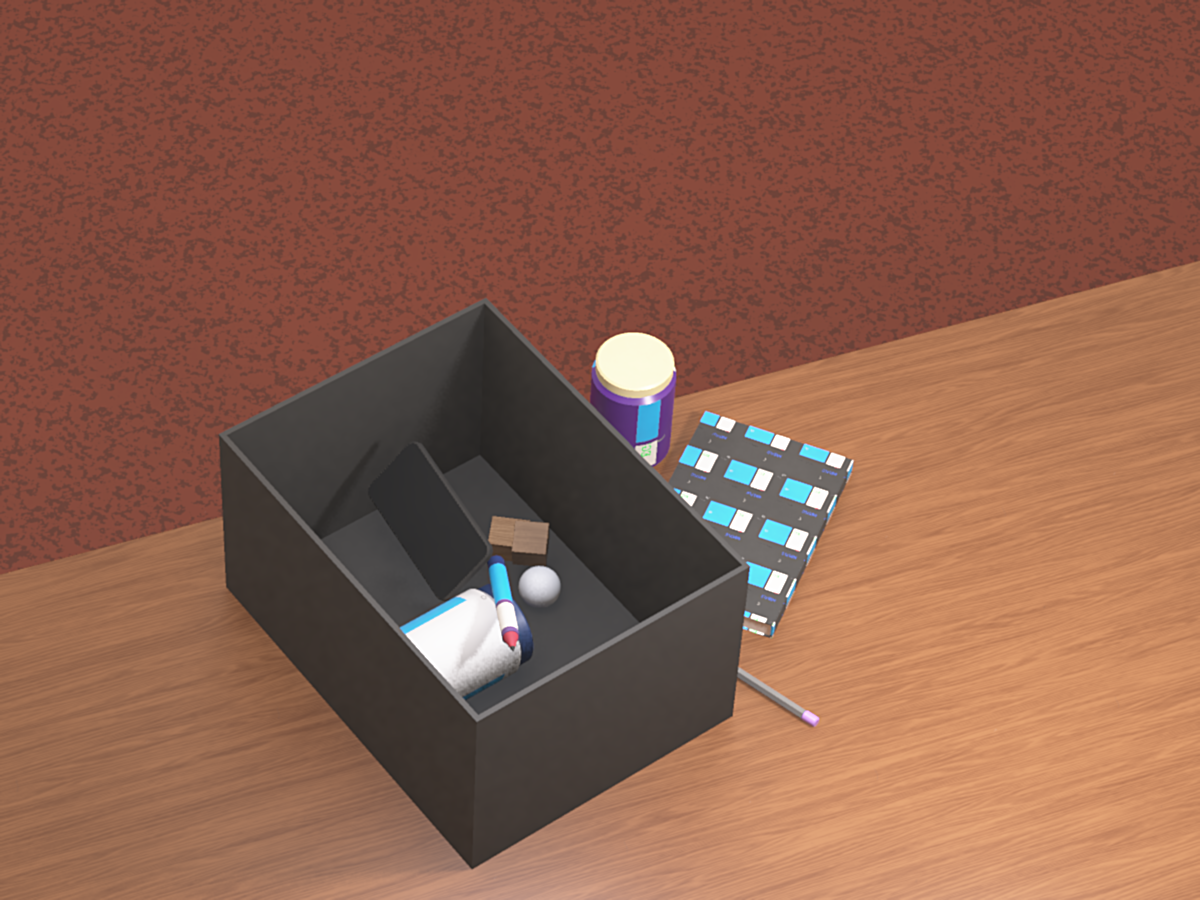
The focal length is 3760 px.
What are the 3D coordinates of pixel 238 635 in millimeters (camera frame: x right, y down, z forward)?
(-341, 175, 3543)

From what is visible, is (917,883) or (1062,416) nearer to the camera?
(917,883)

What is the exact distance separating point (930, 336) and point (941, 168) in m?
1.087

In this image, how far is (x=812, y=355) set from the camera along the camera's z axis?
4661 mm

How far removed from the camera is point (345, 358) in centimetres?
462.3

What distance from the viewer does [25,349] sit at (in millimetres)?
4609

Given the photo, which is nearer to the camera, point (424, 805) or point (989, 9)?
point (424, 805)

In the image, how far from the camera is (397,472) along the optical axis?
11.626 ft

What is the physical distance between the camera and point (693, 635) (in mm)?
3357

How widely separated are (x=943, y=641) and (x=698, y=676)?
28.9cm

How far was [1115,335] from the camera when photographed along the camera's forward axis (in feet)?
12.634

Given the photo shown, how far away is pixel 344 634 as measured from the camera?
3379mm

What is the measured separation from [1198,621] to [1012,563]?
0.186 m

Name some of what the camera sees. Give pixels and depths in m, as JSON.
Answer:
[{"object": "book", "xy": [762, 505], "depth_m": 3.652}, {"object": "marker", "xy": [503, 601], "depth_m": 3.441}]

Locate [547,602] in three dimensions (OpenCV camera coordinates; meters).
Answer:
(-0.050, 0.144, 3.557)

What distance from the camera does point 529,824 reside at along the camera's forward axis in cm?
339.2

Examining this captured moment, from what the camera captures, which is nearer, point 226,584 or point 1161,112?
point 226,584

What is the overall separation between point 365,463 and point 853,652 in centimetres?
49.8
